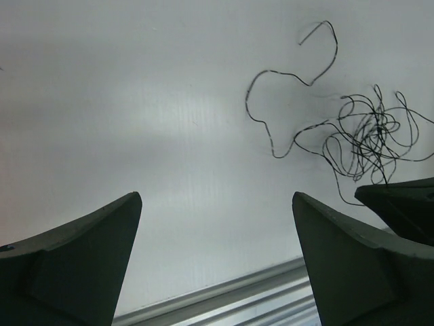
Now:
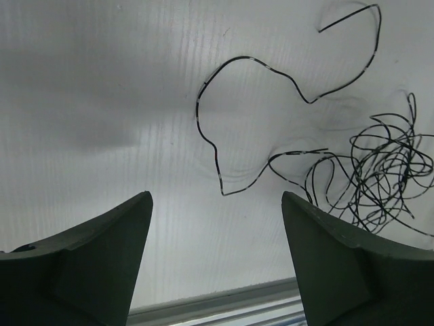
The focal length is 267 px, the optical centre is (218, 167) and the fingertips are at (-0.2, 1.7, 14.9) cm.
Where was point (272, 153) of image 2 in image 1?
[295, 131]
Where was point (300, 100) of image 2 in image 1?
[303, 86]
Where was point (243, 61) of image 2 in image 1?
[264, 73]
